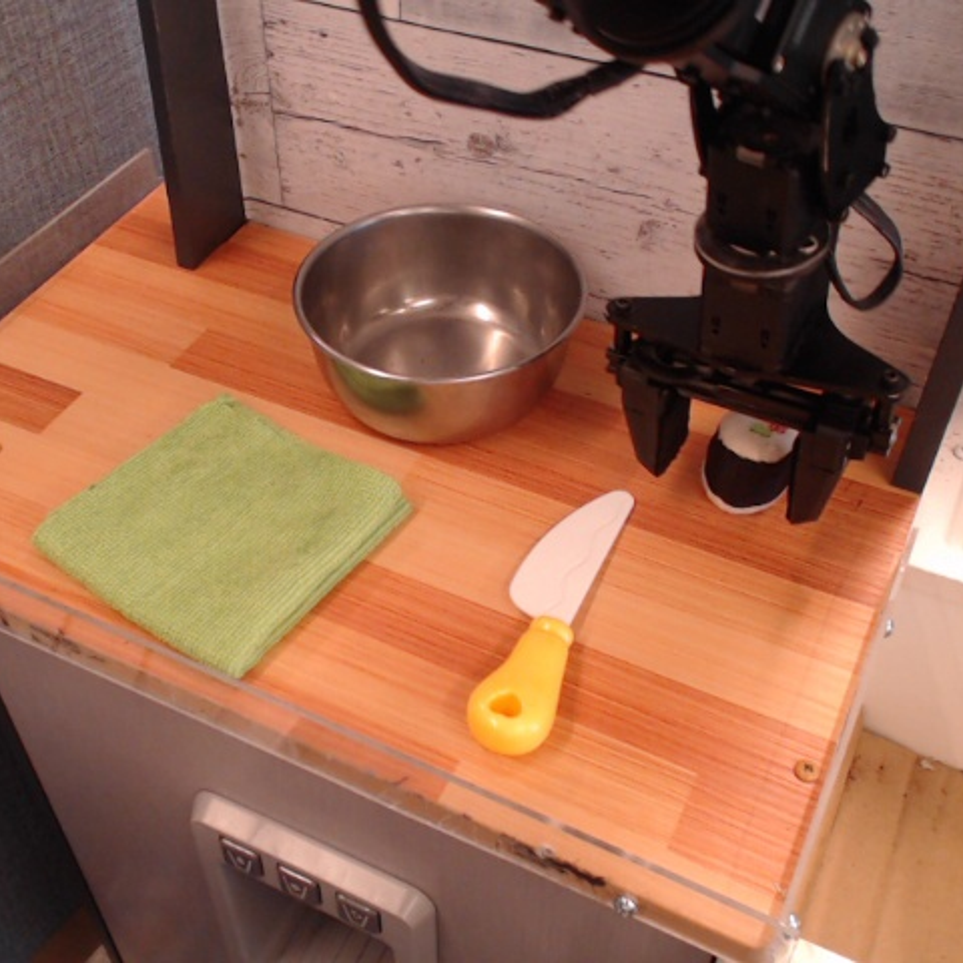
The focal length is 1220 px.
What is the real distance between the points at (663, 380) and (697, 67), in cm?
14.2
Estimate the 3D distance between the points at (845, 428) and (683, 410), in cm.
7.4
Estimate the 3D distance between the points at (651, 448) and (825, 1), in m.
0.181
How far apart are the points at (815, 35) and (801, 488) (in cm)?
16.3
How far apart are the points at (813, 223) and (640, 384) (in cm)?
8.5
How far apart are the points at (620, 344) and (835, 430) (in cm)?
8.1
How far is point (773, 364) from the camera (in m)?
0.389
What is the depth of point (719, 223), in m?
0.366
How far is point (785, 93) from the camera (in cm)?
30.7
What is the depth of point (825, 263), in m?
0.396
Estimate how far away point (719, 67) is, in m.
0.289
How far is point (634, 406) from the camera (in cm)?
43.3
